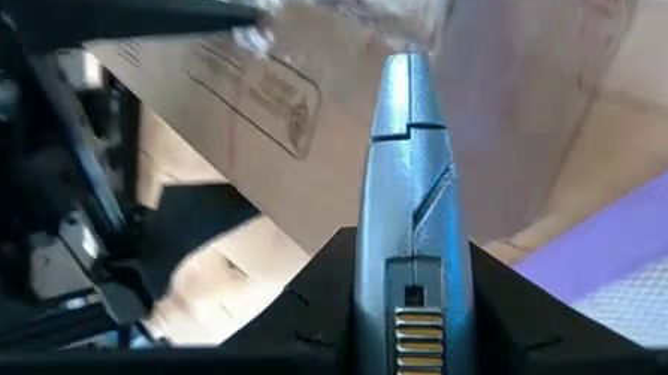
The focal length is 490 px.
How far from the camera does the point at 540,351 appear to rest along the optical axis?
57 millimetres

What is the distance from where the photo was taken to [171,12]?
16.6 centimetres

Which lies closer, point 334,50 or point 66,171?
point 334,50

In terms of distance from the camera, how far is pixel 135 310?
22.8 centimetres

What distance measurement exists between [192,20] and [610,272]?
20.2 centimetres

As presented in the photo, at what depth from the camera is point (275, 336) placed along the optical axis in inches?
2.42

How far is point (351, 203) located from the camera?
16.5 centimetres

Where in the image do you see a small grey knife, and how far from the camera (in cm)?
(404, 184), 7.2 cm

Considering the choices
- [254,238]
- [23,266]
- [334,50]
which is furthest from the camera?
[254,238]

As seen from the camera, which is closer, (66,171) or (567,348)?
(567,348)

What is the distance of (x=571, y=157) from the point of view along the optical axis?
217 millimetres

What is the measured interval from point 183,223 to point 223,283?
0.243 metres

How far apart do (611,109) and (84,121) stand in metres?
0.222

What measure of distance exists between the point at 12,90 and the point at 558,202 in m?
0.233

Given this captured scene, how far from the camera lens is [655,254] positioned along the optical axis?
196 mm

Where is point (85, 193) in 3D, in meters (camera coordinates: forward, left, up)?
(0.211, 0.105, -0.002)

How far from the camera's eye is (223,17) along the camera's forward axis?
17.1 cm

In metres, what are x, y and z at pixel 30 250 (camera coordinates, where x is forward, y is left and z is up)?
(0.196, 0.119, -0.024)
